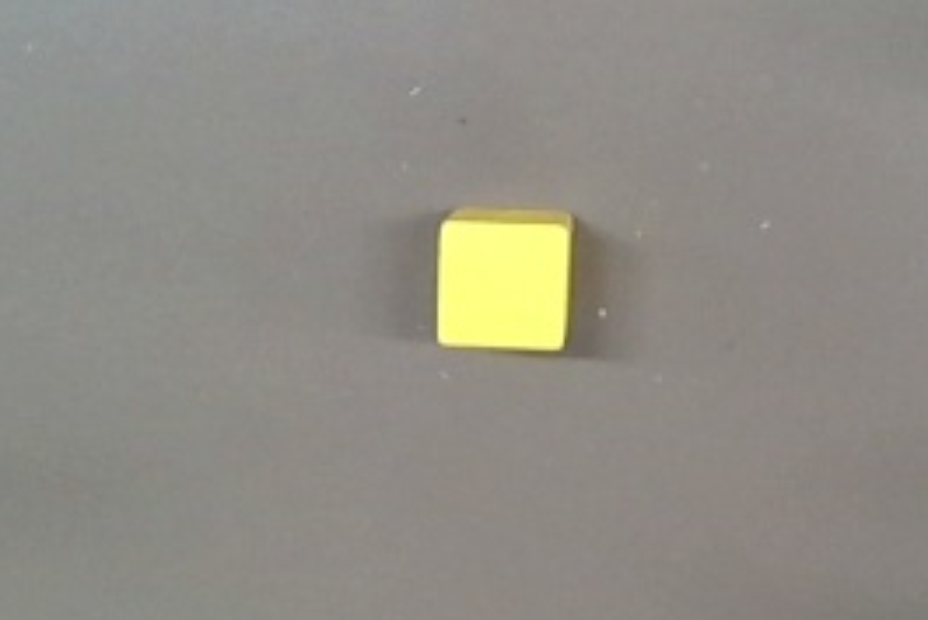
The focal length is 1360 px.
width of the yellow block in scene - 5 cm
